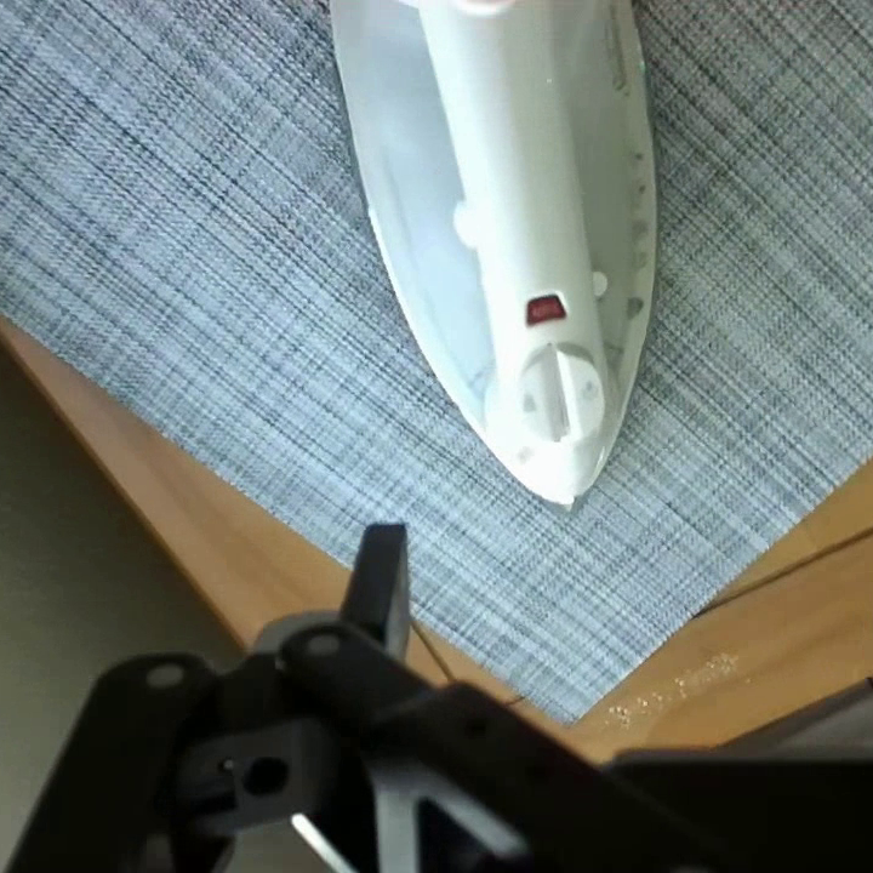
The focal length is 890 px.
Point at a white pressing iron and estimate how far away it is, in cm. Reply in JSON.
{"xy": [495, 98], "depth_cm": 23.4}
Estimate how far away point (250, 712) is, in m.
0.111
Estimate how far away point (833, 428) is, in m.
0.400
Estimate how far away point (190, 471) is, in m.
0.411
